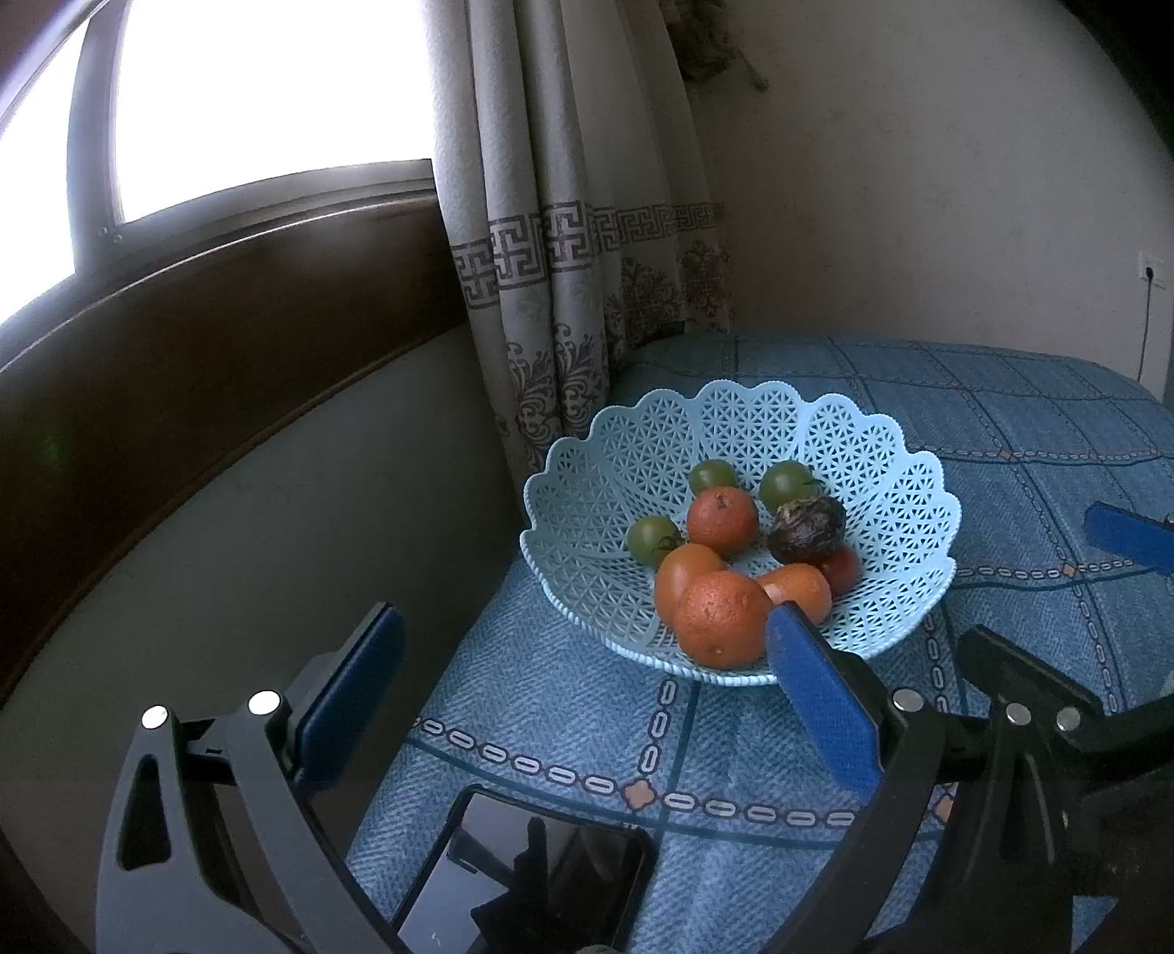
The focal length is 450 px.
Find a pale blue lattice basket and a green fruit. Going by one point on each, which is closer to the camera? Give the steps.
Pale blue lattice basket: at (596, 485), depth ≈ 26.5 cm
Green fruit: at (654, 538), depth ≈ 22.6 cm
Comparison: 22.6 < 26.5
Answer: green fruit
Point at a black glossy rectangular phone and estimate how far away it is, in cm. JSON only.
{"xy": [486, 853], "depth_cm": 12.1}
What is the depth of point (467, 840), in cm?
12.6
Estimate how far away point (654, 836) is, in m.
0.123
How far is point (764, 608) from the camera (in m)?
0.150
